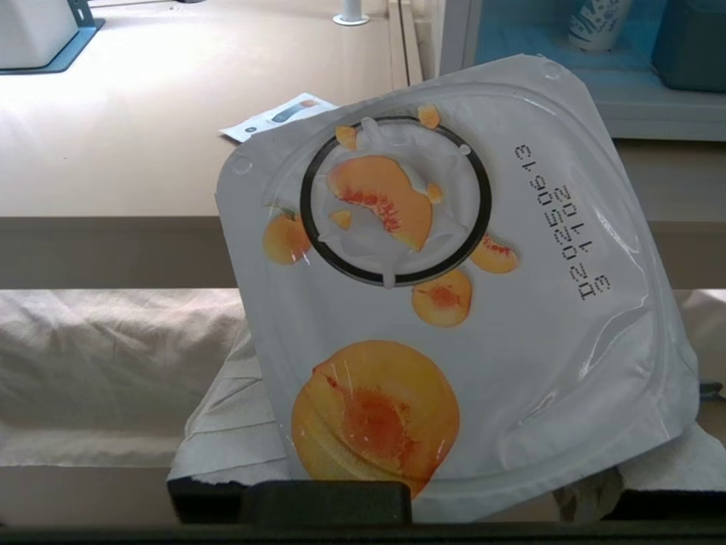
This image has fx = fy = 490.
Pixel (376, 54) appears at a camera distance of 68.4 centimetres.
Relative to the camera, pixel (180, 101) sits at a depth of 59.2 centimetres.
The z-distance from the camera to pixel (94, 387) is 80.3 centimetres.
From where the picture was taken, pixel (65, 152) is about 51.5 centimetres away.
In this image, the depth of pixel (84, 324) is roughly 77.0 centimetres.
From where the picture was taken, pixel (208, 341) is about 75.7 centimetres away.
